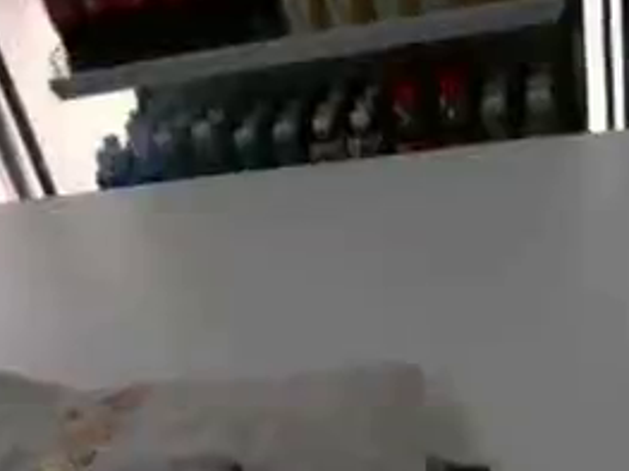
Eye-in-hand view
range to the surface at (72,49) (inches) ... 58
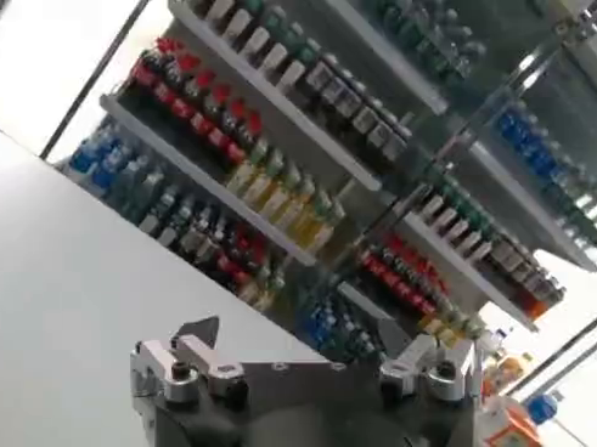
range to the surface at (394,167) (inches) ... 57
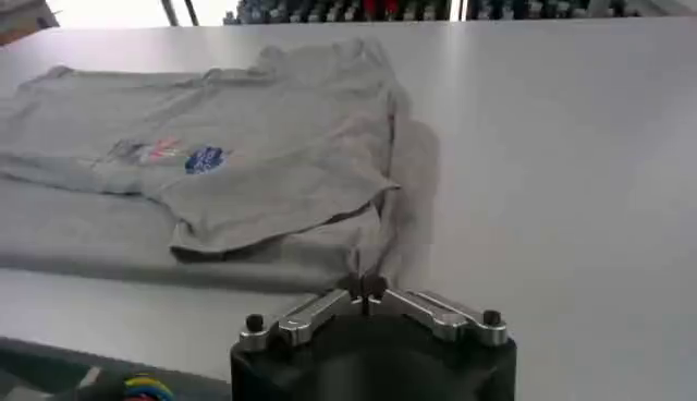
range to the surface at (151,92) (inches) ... 19
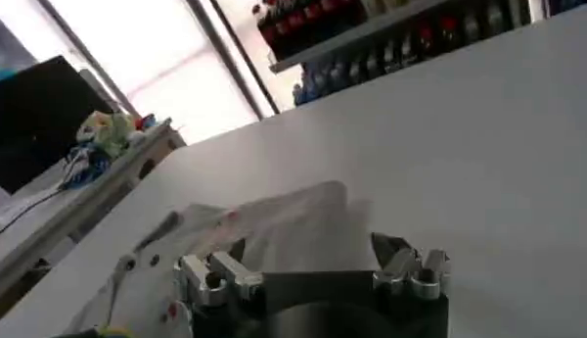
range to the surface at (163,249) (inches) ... 16
